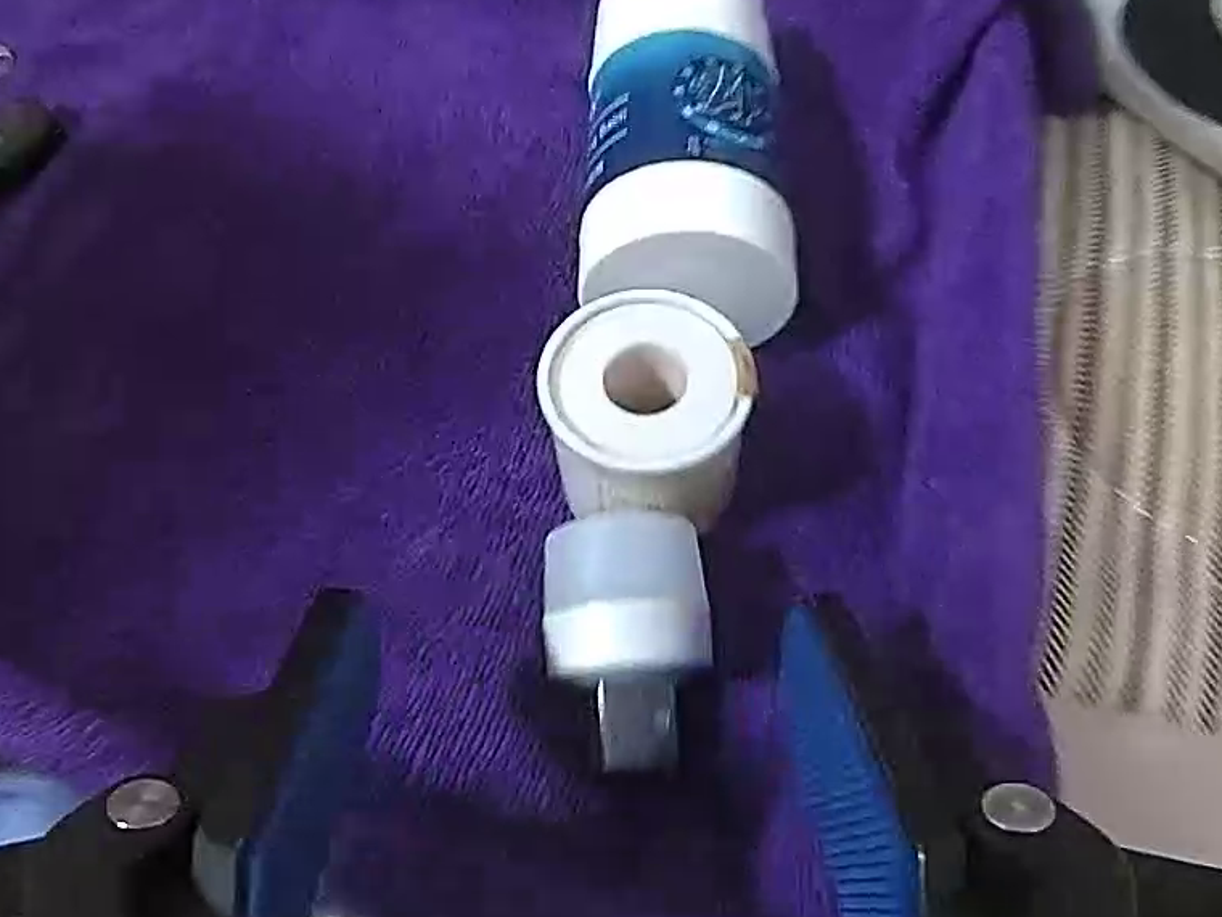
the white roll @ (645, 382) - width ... 30 millimeters
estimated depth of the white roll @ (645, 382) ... 144 millimeters
